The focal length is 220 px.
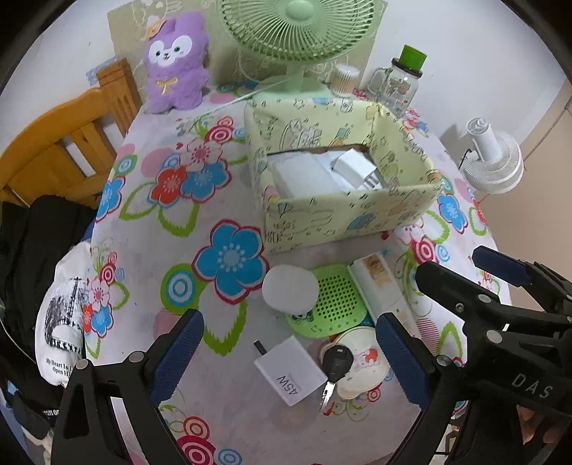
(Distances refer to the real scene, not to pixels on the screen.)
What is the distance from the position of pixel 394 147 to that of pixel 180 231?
0.295 m

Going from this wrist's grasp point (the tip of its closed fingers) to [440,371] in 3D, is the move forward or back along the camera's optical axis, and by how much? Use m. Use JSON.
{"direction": "back", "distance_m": 0.075}

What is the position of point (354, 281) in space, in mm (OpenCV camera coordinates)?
(71, 34, 226)

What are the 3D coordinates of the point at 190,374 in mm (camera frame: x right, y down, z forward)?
(-101, 129, 183)

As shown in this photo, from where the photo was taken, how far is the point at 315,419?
178mm

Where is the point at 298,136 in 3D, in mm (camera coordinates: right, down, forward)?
(13, -149, 262)

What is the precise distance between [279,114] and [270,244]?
0.156m

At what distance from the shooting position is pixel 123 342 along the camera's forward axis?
0.182 metres

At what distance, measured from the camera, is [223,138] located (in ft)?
1.024

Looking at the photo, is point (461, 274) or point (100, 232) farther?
point (461, 274)

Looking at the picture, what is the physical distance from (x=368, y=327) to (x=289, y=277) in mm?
103

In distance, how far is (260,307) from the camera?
0.220 meters

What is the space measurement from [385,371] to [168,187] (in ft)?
1.173

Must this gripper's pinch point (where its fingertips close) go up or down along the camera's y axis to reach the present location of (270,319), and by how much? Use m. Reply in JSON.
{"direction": "down", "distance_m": 0.037}

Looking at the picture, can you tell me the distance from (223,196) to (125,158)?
22.4 centimetres

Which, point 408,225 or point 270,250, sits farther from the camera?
point 408,225

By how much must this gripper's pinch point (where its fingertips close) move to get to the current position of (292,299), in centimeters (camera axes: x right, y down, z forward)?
(0.4, 1.2, 7.2)

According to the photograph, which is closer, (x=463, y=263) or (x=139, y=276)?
(x=139, y=276)

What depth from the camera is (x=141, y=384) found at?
0.051 m

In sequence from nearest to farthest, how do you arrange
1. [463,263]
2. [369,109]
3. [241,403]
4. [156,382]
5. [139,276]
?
[156,382]
[241,403]
[139,276]
[369,109]
[463,263]

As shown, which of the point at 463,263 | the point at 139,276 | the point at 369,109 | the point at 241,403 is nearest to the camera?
the point at 241,403

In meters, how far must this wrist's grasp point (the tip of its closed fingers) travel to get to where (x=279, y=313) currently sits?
0.095

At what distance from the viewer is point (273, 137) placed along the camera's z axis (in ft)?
0.837

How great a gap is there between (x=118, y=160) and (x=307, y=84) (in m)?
0.409

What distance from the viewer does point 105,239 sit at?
0.740 feet

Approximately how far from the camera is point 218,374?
188mm

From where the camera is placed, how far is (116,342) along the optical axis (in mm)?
180
